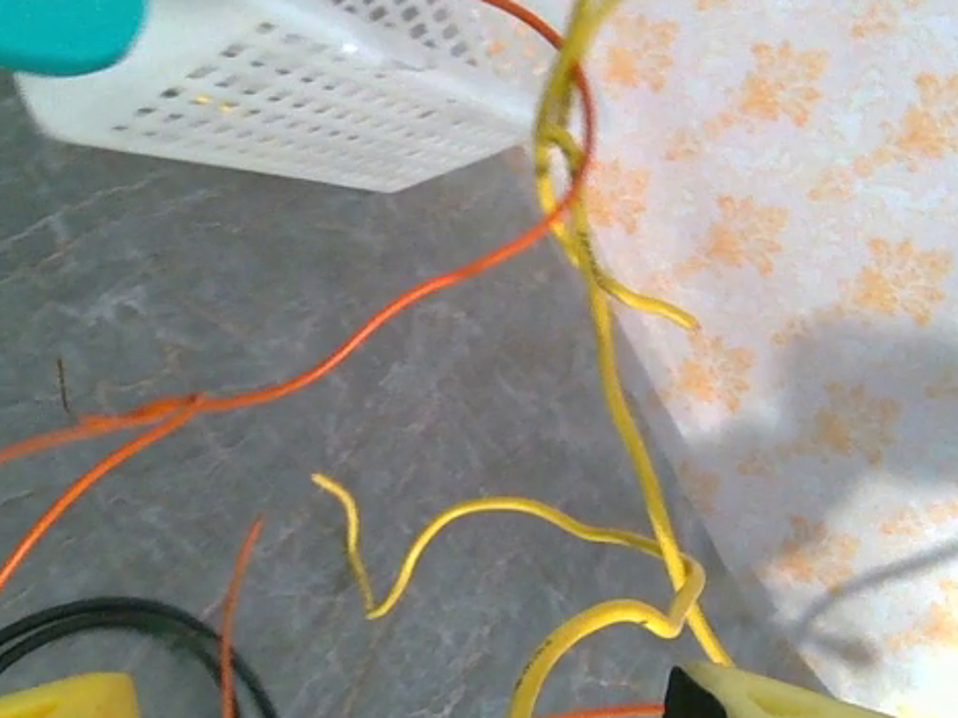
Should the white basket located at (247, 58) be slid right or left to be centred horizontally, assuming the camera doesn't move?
right
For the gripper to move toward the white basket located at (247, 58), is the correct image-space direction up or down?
up
